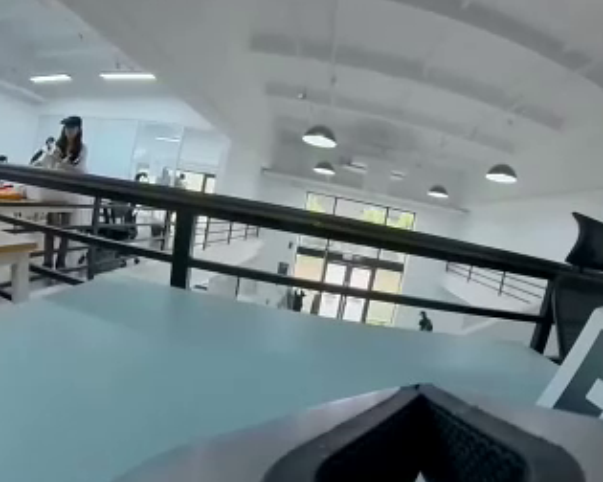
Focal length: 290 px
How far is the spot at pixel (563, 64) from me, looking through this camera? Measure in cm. 244.0 centimetres.
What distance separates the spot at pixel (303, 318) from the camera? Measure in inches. 28.0 inches.
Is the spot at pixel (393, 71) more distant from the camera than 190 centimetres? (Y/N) Y.
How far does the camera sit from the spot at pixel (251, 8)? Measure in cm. 349.4 centimetres.
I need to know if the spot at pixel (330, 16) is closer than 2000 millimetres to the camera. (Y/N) N.
